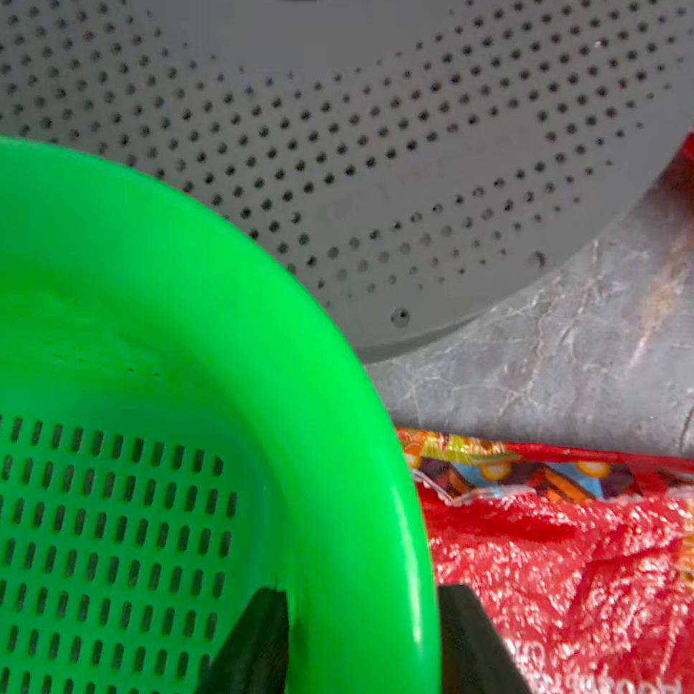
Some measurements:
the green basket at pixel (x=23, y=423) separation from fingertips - 10.4 centimetres.
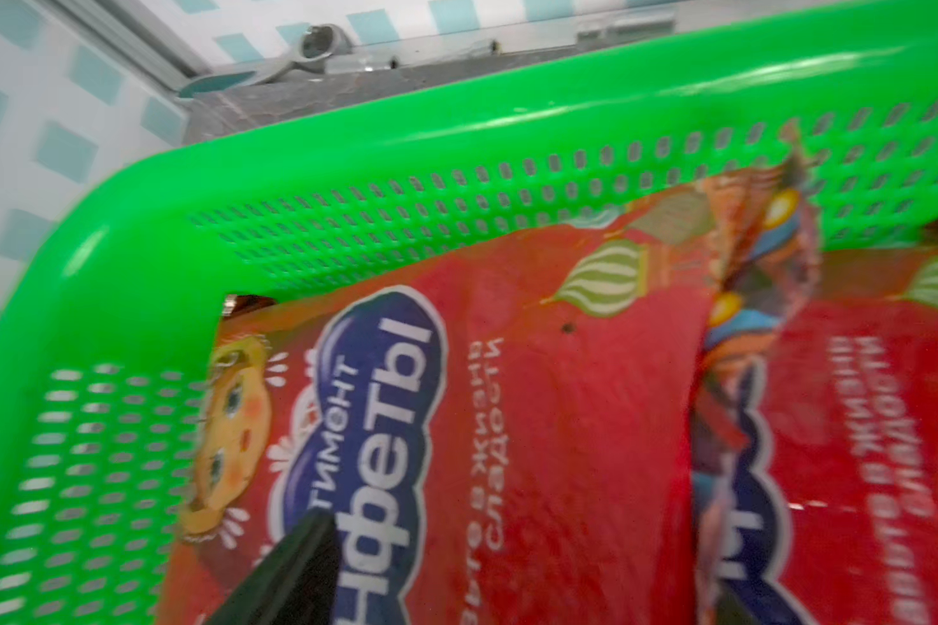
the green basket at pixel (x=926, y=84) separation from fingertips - 14.0 centimetres.
